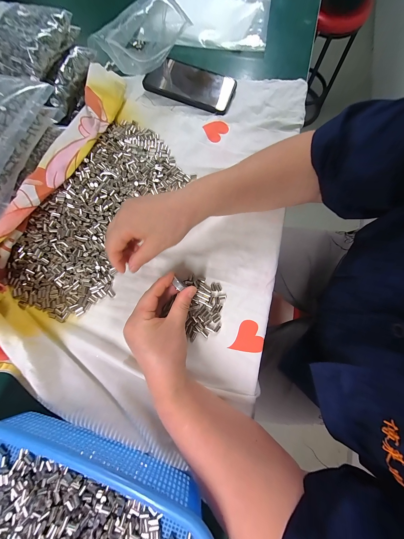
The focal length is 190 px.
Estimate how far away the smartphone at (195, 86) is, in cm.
36.2
